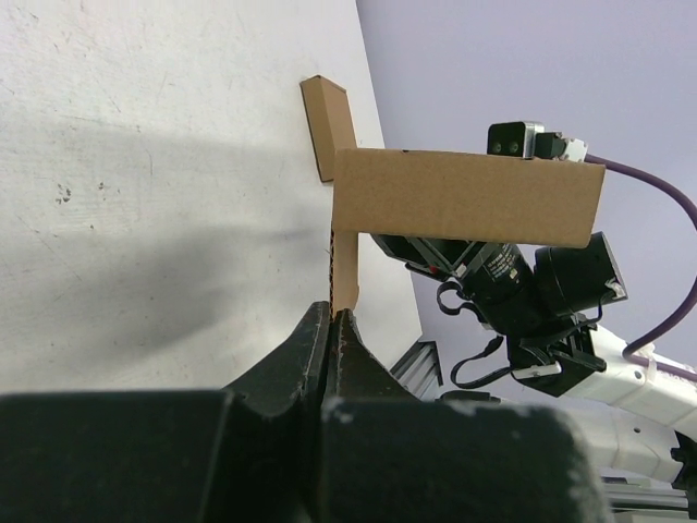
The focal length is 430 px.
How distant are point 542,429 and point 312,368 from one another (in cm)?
6.2

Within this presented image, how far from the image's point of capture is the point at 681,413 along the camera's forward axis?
0.39 metres

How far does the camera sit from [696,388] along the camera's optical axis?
391 mm

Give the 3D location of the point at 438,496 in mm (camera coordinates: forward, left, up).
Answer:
(29, -6, -16)

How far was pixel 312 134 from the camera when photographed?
540mm

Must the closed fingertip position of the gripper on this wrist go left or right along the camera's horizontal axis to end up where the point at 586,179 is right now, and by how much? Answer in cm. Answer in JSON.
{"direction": "right", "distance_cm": 7.3}

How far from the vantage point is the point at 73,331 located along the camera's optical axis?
0.787 feet

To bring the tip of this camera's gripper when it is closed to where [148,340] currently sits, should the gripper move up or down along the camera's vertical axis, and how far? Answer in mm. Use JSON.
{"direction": "down", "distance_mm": 32}

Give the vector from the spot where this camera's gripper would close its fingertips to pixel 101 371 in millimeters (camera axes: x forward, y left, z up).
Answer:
(102, 140, -45)

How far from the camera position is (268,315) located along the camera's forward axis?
404 millimetres

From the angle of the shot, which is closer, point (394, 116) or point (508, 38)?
point (508, 38)

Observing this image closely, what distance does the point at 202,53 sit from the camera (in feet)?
1.24

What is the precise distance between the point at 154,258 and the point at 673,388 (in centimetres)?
45.3

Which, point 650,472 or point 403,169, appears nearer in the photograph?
point 403,169

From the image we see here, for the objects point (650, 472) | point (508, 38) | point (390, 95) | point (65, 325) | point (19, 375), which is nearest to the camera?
point (19, 375)

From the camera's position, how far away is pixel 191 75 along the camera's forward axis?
36.0cm

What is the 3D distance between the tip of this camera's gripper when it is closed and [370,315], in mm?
477

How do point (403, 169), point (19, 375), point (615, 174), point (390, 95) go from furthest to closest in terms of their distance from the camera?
point (390, 95), point (615, 174), point (19, 375), point (403, 169)

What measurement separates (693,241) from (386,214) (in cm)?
75.3

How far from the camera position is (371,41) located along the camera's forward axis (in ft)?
2.81

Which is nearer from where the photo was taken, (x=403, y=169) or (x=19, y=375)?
(x=403, y=169)

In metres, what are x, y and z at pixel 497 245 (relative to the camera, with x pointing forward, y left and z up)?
(0.325, -0.115, 0.016)

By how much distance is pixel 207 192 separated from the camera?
35.7cm

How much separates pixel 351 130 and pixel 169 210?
1.112ft

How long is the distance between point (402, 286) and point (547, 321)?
420 mm

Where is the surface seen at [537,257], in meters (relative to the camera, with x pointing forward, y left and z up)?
(0.349, -0.156, 0.007)

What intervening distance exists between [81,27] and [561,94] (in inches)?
28.24
